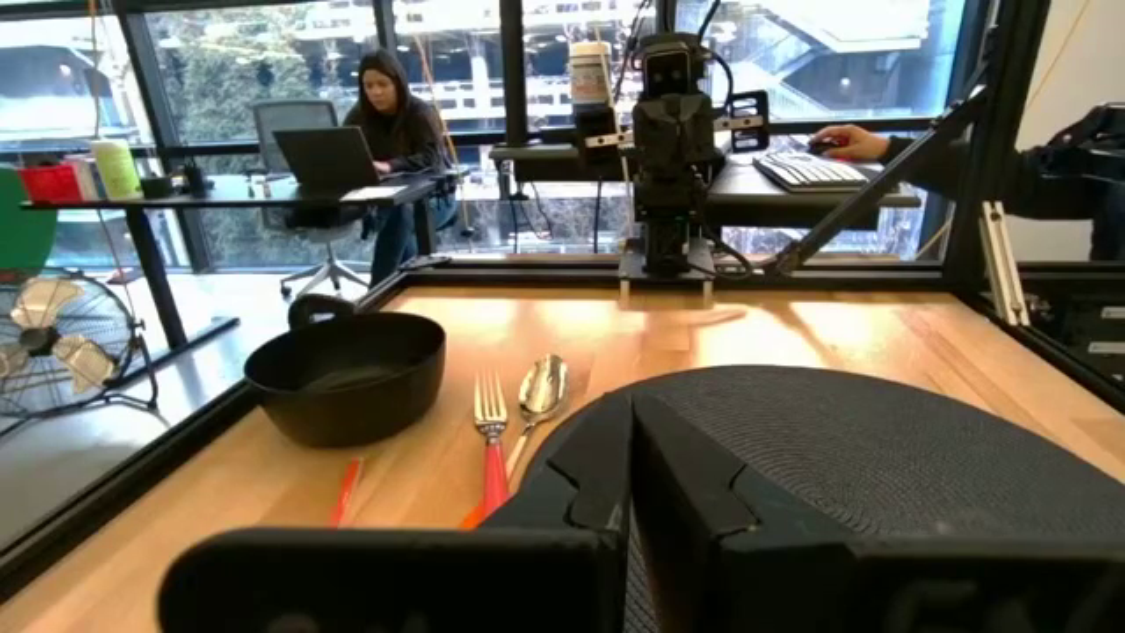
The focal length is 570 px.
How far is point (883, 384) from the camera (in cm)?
49.7
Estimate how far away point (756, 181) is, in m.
1.129
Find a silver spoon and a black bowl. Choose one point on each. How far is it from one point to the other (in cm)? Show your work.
Silver spoon: pixel (545, 380), depth ≈ 50.3 cm
Black bowl: pixel (345, 396), depth ≈ 41.8 cm
Gap across the image ≈ 14.4 cm
Depth gap = 50.3 - 41.8 = 8.5 cm
Straight-line distance = √(gap across the image² + depth gap²) = √(14.4² + 8.5²) = 16.7 cm
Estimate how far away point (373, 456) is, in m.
0.432
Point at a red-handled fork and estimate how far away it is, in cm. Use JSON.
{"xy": [489, 412], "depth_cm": 48.1}
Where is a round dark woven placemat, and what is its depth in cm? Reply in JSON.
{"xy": [900, 459], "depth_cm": 39.7}
